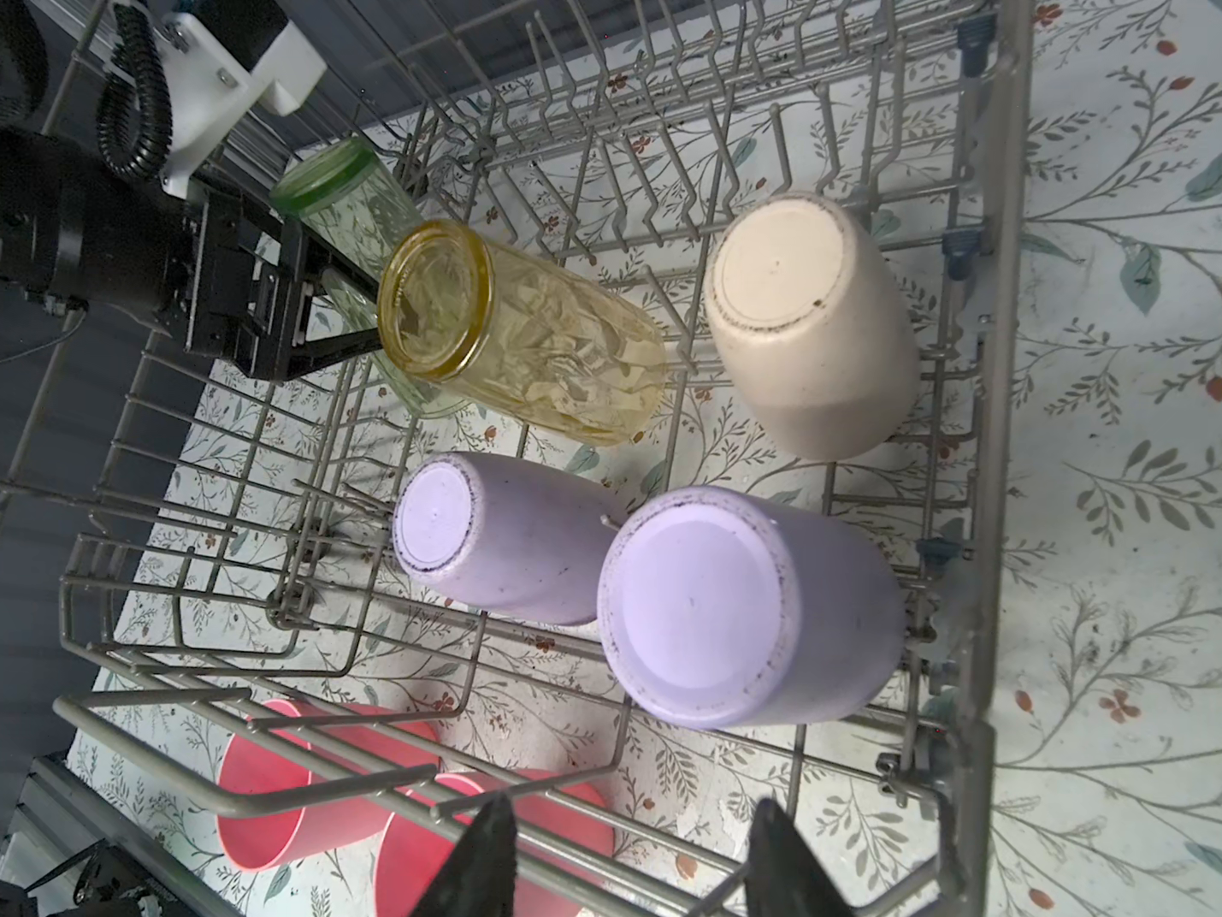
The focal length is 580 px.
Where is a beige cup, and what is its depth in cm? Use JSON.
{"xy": [805, 308], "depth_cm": 18.7}
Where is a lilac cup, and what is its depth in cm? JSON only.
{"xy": [748, 596], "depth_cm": 14.7}
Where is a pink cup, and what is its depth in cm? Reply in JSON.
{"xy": [412, 857], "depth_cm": 26.7}
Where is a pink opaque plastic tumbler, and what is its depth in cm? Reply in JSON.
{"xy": [327, 828], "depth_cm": 30.5}
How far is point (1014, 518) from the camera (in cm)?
27.1
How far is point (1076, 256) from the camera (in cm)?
28.8
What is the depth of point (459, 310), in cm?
22.6
